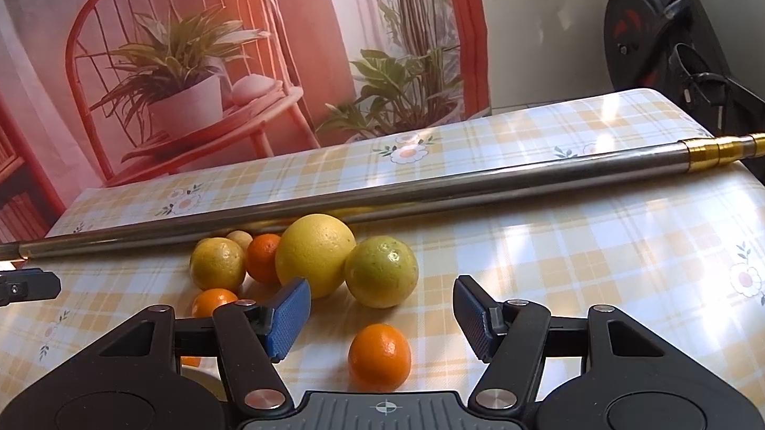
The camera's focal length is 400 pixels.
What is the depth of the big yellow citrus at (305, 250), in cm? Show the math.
Physical size ~ 4.7 cm
Endpoints: (280, 240), (344, 266)
Apparent size = sqrt((344 - 280)**2 + (266 - 240)**2) = 69 px
Distance = focal length * physical size / apparent size = 400 * 4.7 / 69 = 27.2 cm
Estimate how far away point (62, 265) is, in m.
0.382
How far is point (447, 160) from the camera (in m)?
0.380
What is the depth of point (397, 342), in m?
0.204
